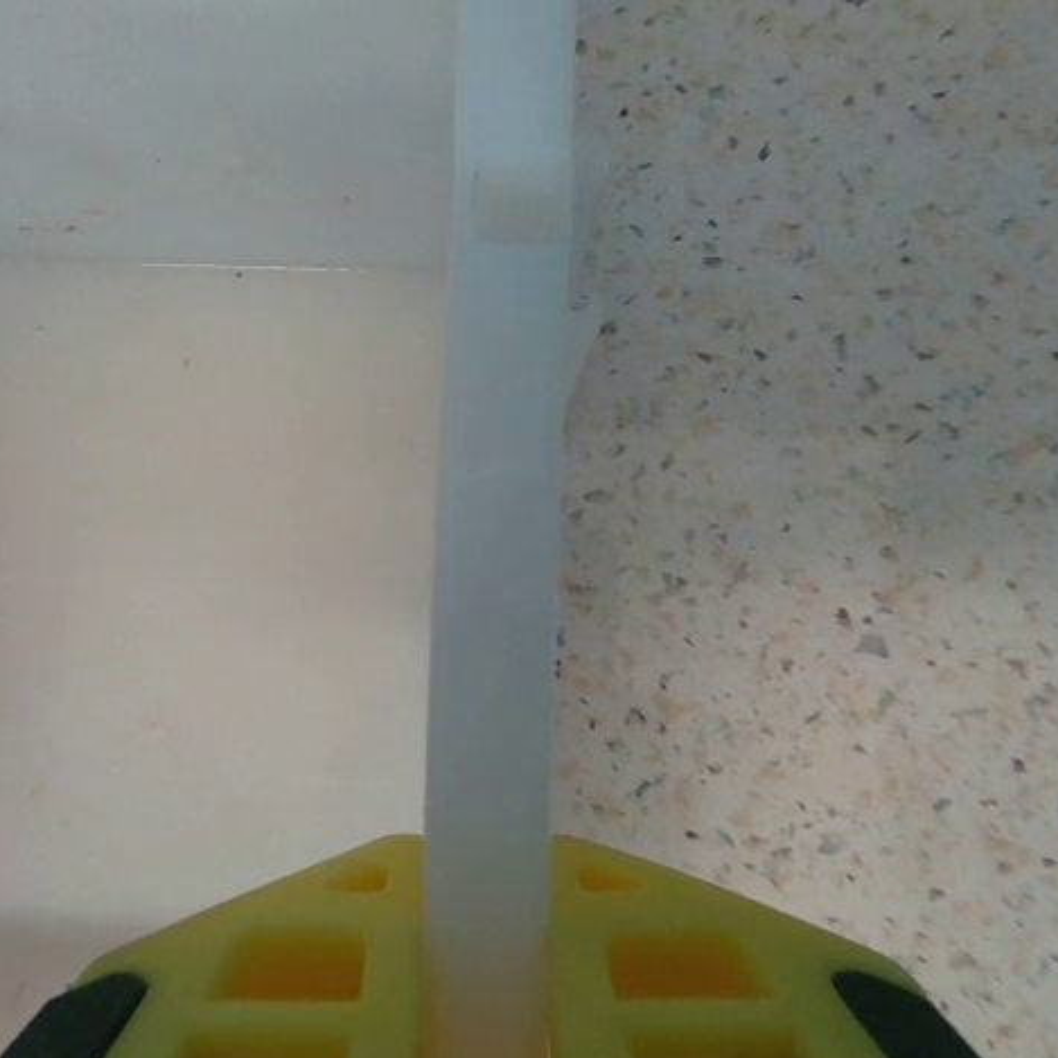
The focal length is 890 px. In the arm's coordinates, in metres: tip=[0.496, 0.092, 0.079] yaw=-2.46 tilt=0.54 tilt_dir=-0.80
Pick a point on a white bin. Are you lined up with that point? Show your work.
White bin: at (118, 280)
Spot straight below the gripper: (483, 878)
Error right in the picture ≈ -0.068 m
Error up in the picture ≈ 0.090 m
Picture right, in the arm's axes = (cos(yaw), sin(yaw)) = (cos(-2.46), sin(-2.46)) = (-0.777, -0.630)
Picture up, in the arm's axes = (-sin(yaw), cos(yaw)) = (0.630, -0.777)
Move = error right × picture right + error up × picture up = -0.068 × (-0.777, -0.630) + 0.090 × (0.630, -0.777) = (0.110, -0.027) m
Goal = tip + move = (0.496, 0.092) + (0.110, -0.027) = (0.606, 0.065) m
Length of the move = √(0.110² + (-0.027)²) = 0.113 m
Lined up (within 0.02 m)? 0.113 ≥ 0.02, so no
